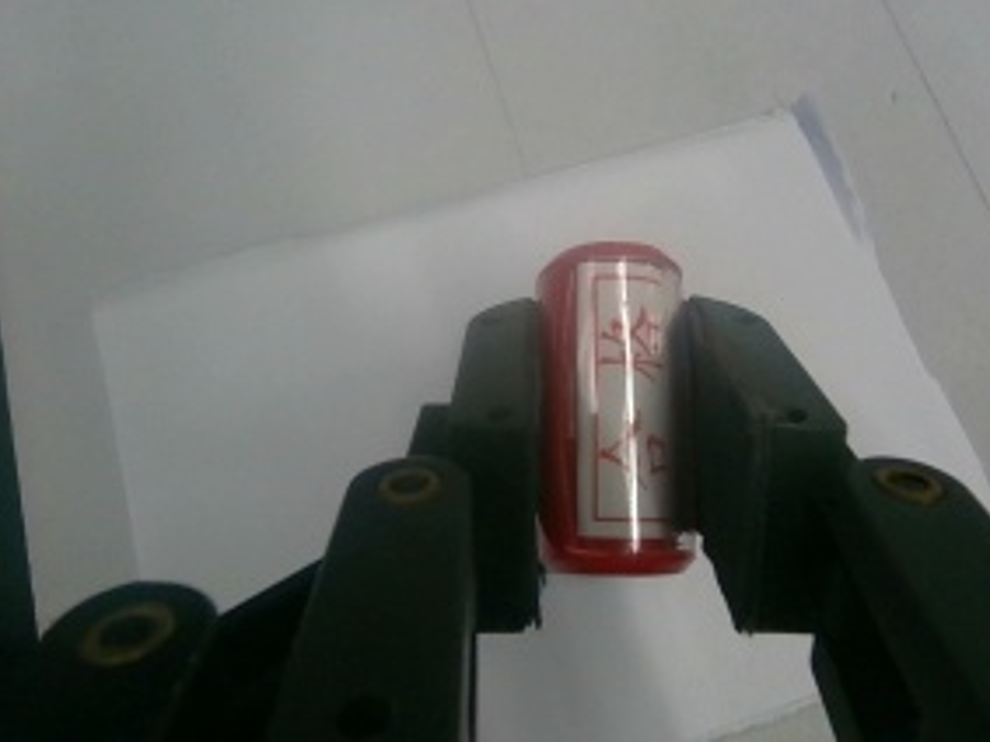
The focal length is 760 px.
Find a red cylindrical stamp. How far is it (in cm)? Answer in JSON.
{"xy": [610, 281], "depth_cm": 10.3}
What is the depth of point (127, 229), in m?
0.152
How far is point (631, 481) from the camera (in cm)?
9.4
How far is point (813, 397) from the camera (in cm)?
8.0
